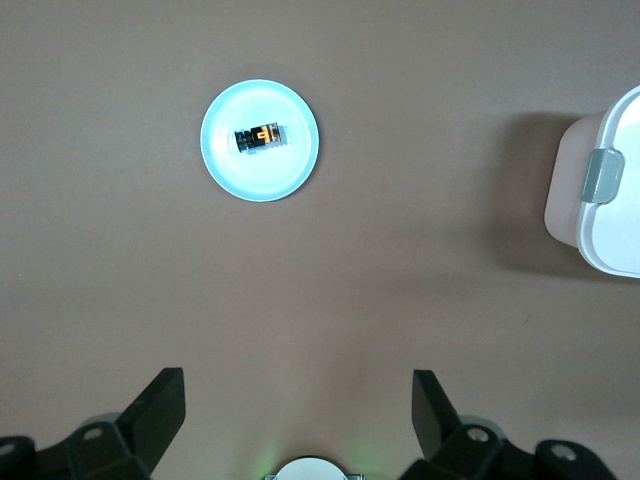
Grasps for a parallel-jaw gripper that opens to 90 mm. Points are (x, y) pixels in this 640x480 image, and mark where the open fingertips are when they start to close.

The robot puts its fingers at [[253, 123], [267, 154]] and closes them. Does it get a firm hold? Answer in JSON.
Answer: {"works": true}

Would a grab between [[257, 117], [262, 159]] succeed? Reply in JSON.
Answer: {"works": true}

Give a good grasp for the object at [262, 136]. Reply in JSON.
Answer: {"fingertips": [[255, 122], [263, 153]]}

